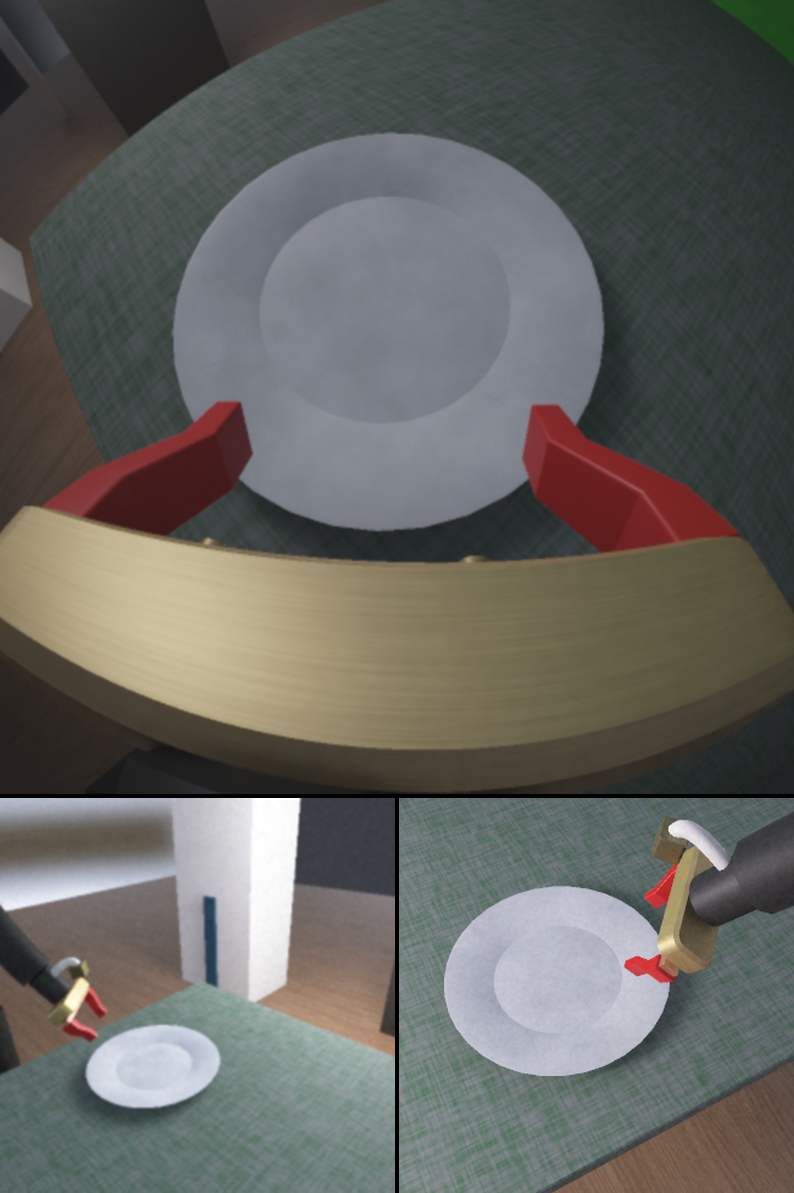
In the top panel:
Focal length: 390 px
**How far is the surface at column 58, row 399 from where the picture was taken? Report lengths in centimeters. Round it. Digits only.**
93

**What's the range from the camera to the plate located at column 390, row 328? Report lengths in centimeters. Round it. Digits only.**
22

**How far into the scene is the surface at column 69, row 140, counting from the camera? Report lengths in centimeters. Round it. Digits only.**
123

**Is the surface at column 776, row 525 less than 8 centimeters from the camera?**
Nope

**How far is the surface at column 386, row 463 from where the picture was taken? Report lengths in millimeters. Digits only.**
200

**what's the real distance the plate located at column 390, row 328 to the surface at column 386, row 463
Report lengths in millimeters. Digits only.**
77

